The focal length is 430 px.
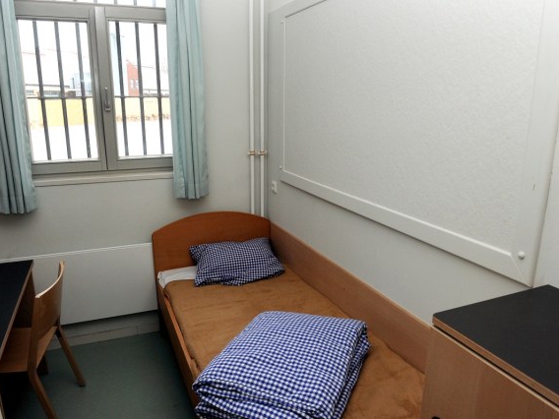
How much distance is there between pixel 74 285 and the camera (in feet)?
9.18

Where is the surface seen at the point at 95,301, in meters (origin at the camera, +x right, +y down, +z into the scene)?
(-1.22, 0.61, 2.87)

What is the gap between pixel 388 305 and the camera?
1.93 meters

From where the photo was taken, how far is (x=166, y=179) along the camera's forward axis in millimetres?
2935

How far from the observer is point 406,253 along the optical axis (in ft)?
5.93

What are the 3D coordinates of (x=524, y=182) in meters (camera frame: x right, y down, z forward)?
(0.73, -0.08, 1.29)

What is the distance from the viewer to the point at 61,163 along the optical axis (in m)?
2.71

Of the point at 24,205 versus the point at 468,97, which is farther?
the point at 24,205

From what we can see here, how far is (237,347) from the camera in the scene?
1698mm

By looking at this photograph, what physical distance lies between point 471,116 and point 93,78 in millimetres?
2239

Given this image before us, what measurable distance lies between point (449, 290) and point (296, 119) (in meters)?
1.45

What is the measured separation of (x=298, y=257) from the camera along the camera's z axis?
2.78 metres

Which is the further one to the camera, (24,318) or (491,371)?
(24,318)

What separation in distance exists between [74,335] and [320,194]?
75.9 inches

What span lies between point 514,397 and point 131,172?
2.56 meters

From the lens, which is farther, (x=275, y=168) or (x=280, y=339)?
(x=275, y=168)

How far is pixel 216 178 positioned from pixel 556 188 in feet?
7.38

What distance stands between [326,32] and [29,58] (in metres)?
1.77

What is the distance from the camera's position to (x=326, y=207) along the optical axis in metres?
2.42

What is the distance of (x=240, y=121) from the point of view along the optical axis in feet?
10.1

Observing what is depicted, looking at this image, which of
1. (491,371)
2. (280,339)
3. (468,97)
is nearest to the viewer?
(491,371)

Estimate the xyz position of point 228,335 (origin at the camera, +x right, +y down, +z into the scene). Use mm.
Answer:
(-246, 615, 2098)

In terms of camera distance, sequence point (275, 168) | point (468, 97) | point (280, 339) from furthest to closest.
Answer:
point (275, 168), point (280, 339), point (468, 97)
